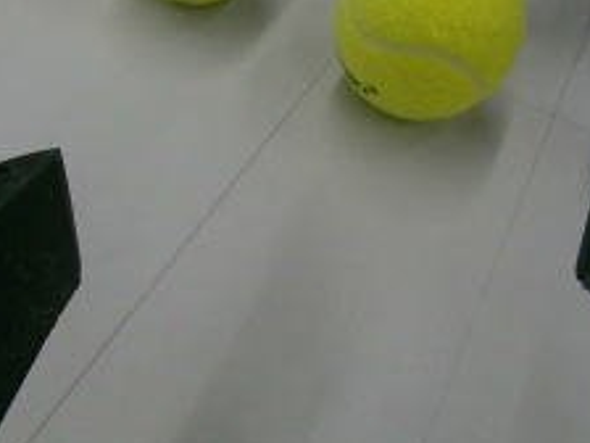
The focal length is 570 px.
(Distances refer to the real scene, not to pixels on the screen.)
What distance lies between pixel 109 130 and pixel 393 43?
104 millimetres

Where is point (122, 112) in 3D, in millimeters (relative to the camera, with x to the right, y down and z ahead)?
(-64, -40, 211)

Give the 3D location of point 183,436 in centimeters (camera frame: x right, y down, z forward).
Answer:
(-3.0, 5.7, 15.1)

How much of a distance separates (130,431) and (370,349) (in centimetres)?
7.2

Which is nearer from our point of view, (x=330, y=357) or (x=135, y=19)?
(x=330, y=357)

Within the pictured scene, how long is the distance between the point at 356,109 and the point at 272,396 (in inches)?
4.69

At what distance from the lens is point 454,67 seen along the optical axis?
18.4cm

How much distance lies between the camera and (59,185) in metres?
0.090

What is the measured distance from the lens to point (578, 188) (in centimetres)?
21.8

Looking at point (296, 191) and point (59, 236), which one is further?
point (296, 191)

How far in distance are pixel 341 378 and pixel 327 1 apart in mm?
176

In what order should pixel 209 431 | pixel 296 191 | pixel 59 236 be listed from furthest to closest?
pixel 296 191 > pixel 209 431 > pixel 59 236

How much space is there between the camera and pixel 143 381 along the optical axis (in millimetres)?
158

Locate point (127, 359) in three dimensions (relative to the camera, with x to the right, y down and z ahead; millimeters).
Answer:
(-47, 39, 160)

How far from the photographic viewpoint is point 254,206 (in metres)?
0.195

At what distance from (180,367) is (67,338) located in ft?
0.110

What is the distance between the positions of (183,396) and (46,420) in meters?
0.036

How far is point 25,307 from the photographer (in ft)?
0.264

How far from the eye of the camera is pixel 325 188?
20.4 cm

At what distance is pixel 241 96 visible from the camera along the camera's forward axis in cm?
22.3

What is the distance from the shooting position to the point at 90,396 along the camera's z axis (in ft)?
0.505

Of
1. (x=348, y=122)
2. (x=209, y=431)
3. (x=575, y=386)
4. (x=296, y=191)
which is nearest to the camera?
(x=209, y=431)

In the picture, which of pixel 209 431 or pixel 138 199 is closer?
pixel 209 431
